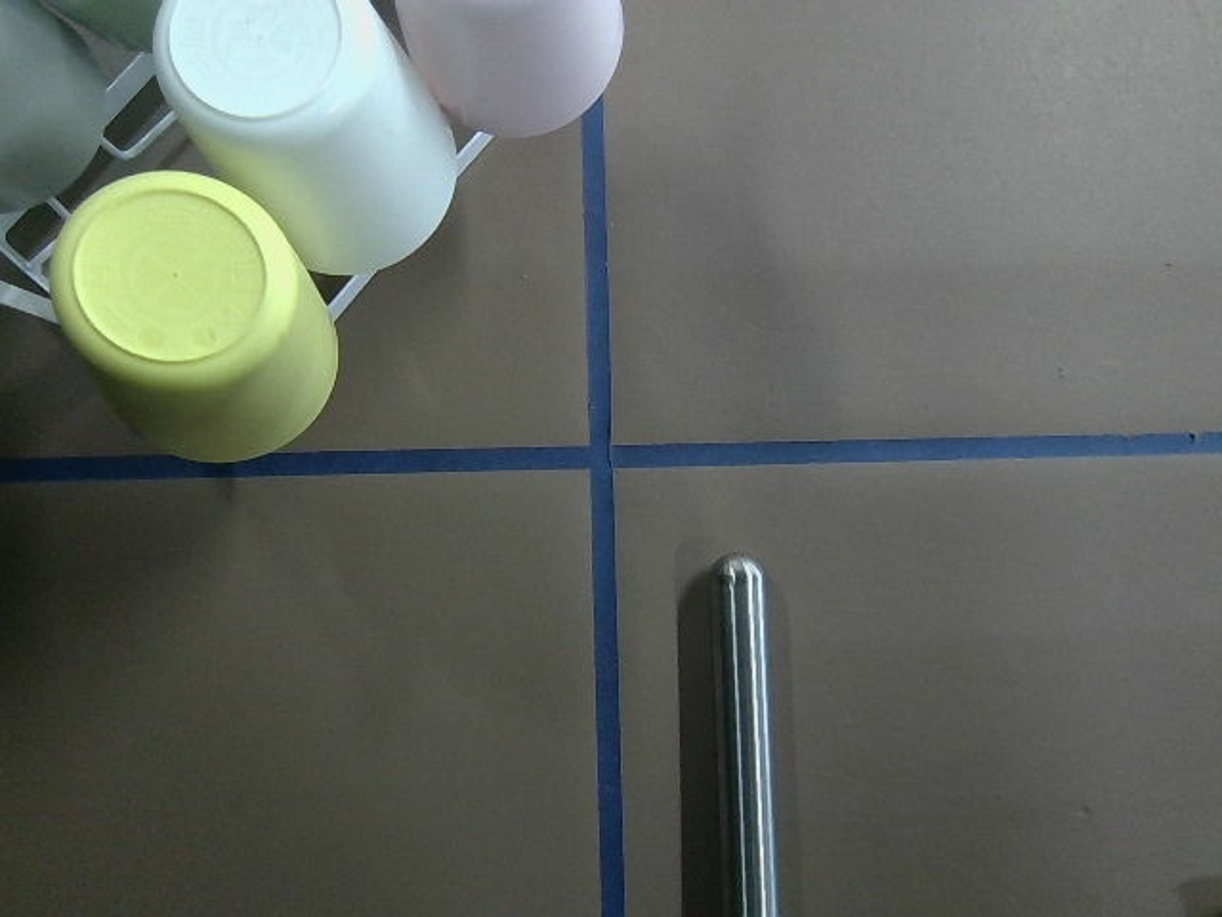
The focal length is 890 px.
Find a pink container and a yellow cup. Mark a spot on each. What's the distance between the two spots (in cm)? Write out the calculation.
Pink container: pixel (516, 67), depth ≈ 27.1 cm
Yellow cup: pixel (188, 304), depth ≈ 22.0 cm
Difference across the image ≈ 11.1 cm
Depth difference = 27.1 - 22.0 = 5.1 cm
Straight-line distance = sqrt(difference across the image^2 + depth difference^2) = sqrt(11.1^2 + 5.1^2) = 12.2 cm
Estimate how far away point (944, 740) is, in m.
0.382
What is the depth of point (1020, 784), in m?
0.383
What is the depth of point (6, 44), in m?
0.259
